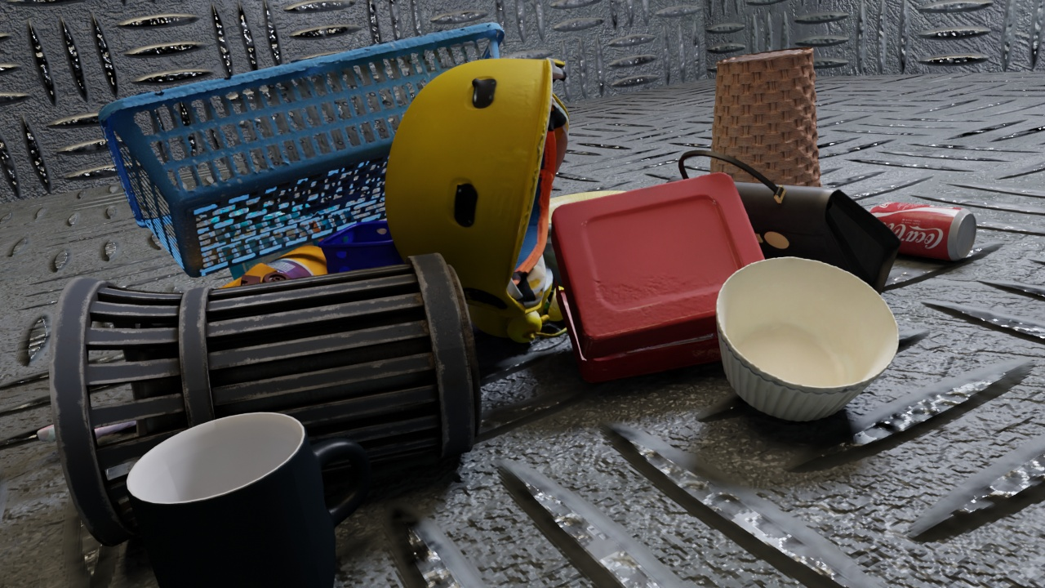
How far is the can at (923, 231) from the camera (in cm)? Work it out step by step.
Edge pixels: (870, 212), (976, 223)
True span ≈ 11.1 cm
Apparent span = √((976 − 870)² + (223 − 212)²) = 107 px
Focal length ≈ 750 px
Depth = focal length × true span ÷ apparent span = 750 × 11.1 ÷ 107 = 77.8 cm
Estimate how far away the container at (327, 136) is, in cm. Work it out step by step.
Edge pixels: (99, 121), (503, 36)
True span ≈ 41.0 cm
Apparent span = √((503 − 99)² + (121 − 36)²) = 413 px
Depth = focal length × true span ÷ apparent span = 750 × 41.0 ÷ 413 = 74.5 cm
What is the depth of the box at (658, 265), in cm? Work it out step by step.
Edge pixels: (559, 296), (763, 254)
True span ≈ 16.8 cm
Apparent span = √((763 − 559)² + (296 − 254)²) = 208 px
Depth = focal length × true span ÷ apparent span = 750 × 16.8 ÷ 208 = 60.6 cm
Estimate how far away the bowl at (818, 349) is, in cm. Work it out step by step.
Edge pixels: (718, 339), (898, 339)
True span ≈ 12.3 cm
Apparent span = 898 − 718 = 180 px
Depth = focal length × true span ÷ apparent span = 750 × 12.3 ÷ 180 = 51.2 cm
